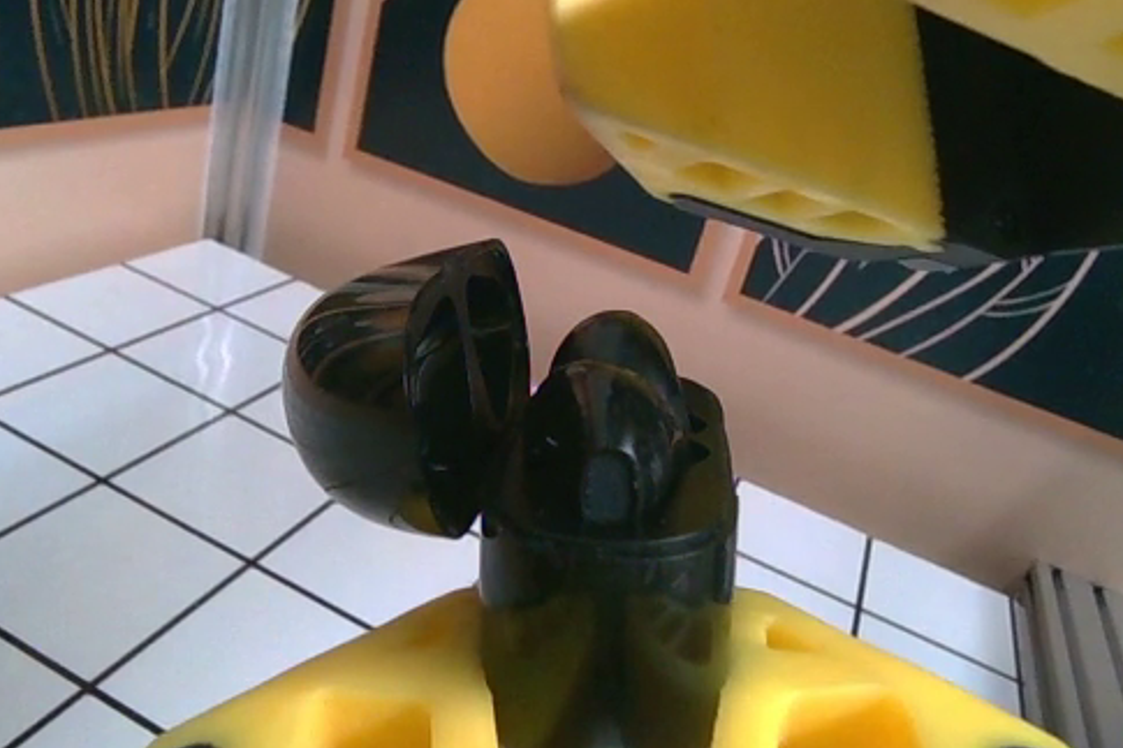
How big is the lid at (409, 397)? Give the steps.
Actual size ~ 2.3 cm
Endpoints: (389, 266), (431, 534)
Size in the image = sqrt((431 - 389)**2 + (534 - 266)**2) = 271 px
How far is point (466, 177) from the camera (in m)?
0.759
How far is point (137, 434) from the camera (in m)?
0.531
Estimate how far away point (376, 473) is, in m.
0.070
